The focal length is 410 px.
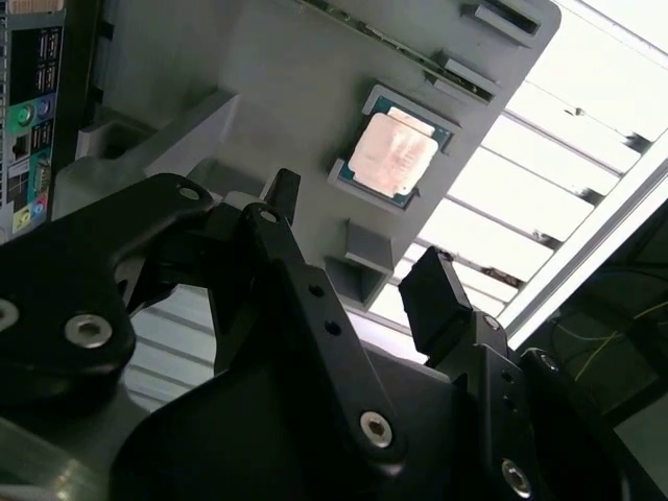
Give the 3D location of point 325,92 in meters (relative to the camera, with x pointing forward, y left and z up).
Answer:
(0.238, 0.004, 0.090)

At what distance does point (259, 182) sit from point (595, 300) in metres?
1.34

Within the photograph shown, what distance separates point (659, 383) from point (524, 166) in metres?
1.68

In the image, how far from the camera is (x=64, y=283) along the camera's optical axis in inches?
2.55

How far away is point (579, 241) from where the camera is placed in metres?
0.29

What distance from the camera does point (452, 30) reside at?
218mm

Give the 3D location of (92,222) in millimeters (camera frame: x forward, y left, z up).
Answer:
(80, 47, 5)

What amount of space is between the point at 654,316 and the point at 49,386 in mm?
1658

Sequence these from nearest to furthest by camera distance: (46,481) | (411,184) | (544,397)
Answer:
1. (46,481)
2. (544,397)
3. (411,184)

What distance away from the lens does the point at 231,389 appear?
2.63 inches

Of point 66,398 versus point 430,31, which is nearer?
point 66,398

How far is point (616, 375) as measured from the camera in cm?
146.2

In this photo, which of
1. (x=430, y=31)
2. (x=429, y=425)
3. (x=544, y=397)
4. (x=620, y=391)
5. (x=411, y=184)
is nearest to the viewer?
(x=429, y=425)

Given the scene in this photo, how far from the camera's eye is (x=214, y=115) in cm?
21.3

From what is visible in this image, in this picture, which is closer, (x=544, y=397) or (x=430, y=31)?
(x=544, y=397)

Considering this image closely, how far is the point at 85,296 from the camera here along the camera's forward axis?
0.06 metres

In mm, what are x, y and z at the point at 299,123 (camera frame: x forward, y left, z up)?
(248, 20, 75)

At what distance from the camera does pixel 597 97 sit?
0.782ft

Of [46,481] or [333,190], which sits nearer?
[46,481]

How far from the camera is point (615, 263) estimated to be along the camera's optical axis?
3.797 ft

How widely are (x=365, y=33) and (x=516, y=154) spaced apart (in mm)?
120

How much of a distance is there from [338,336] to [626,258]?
4.474ft

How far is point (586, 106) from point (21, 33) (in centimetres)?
30.0
